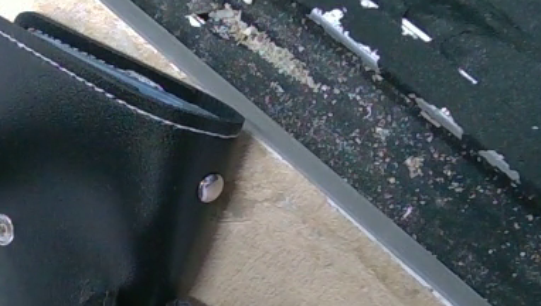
[INFO] range to the spot at 462,241: 14.0 cm
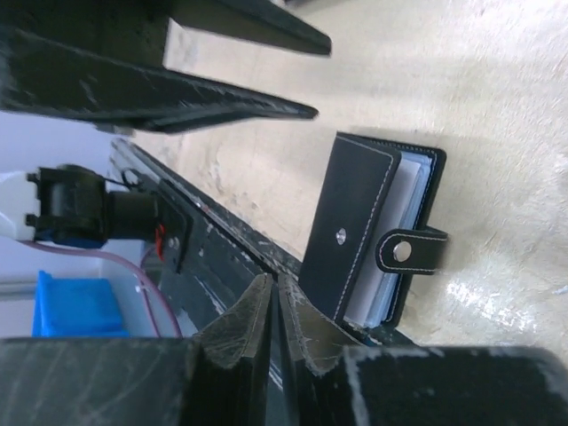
[INFO] range to the spot at 370,235: 18.9 cm
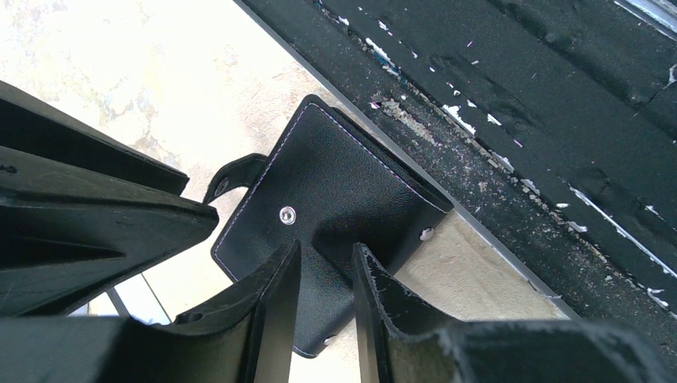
[INFO] range to the spot at 53,286: 10.3 cm
